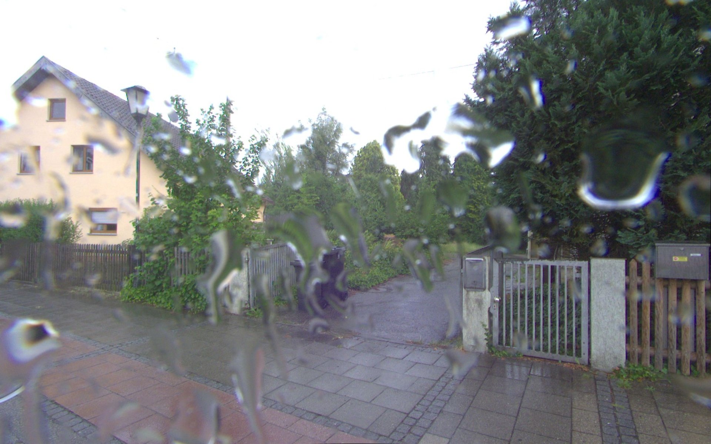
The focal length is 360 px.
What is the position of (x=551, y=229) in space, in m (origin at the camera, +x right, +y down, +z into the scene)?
(2.58, 0.02, 4.80)

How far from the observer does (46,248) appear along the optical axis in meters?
9.49

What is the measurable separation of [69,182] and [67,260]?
9298mm

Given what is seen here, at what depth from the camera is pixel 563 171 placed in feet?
12.9

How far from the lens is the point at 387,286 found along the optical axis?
8.74 metres

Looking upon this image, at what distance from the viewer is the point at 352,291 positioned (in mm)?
8183

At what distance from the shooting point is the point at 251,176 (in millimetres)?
7751

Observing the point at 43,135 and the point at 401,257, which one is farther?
the point at 43,135

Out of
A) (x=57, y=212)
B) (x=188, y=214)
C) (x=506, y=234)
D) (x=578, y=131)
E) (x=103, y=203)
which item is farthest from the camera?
(x=506, y=234)

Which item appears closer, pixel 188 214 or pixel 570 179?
pixel 570 179

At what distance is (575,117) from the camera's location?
3.78 meters

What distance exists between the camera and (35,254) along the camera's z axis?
9.67 meters

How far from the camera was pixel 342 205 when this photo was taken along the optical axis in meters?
16.1

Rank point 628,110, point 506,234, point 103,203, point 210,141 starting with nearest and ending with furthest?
1. point 628,110
2. point 210,141
3. point 103,203
4. point 506,234

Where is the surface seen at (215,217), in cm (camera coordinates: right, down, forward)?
(-265, -20, 687)

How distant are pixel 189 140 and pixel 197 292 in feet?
8.61

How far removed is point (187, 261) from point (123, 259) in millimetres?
2256

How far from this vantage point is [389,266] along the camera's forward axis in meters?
10.4

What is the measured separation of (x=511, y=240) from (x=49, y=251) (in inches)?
1100

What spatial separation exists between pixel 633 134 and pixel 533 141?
0.88m

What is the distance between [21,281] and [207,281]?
6950 mm

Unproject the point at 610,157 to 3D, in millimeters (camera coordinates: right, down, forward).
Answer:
(2661, -715, 3798)

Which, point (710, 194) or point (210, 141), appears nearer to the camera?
point (710, 194)
